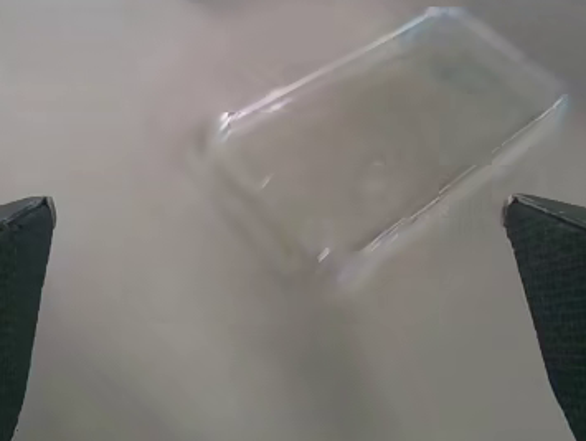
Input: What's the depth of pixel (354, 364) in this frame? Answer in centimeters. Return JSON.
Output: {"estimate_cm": 15.7}
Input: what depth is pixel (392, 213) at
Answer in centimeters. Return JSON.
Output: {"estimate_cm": 18.8}
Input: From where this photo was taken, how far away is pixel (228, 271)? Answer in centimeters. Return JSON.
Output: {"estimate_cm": 16.5}
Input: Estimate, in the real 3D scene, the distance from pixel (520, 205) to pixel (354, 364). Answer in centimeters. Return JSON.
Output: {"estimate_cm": 7.0}
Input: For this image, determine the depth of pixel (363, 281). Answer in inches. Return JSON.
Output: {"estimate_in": 6.8}
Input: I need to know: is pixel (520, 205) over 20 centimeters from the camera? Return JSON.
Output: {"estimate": false}
